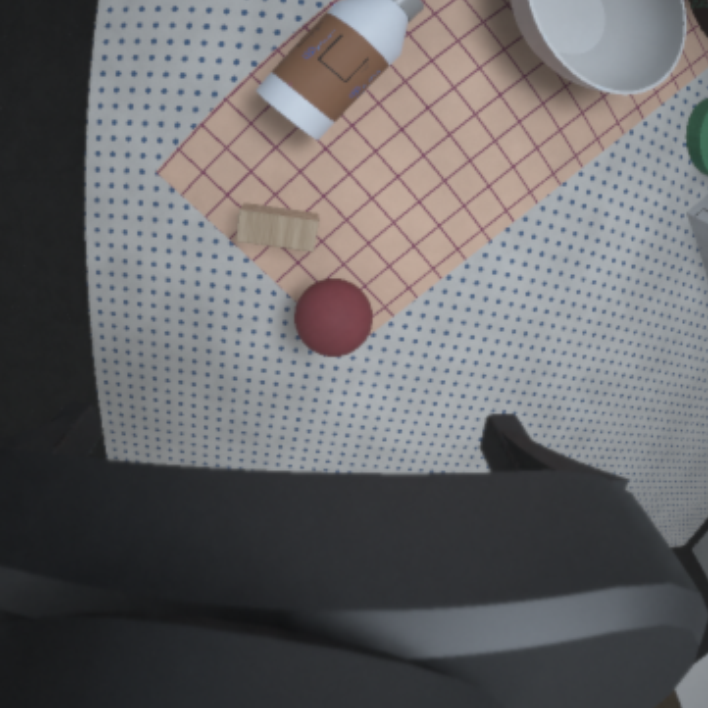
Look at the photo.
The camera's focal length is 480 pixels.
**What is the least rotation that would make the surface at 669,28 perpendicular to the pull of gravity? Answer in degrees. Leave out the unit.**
85

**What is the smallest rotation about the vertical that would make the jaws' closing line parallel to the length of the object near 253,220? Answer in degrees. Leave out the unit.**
9

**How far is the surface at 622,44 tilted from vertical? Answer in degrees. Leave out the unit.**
37

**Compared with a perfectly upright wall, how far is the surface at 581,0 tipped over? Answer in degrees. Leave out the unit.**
90

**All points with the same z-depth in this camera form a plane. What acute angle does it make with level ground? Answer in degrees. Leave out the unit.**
31

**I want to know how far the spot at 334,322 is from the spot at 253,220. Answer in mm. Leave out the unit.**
88

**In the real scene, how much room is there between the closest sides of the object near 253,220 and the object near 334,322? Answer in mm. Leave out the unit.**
22

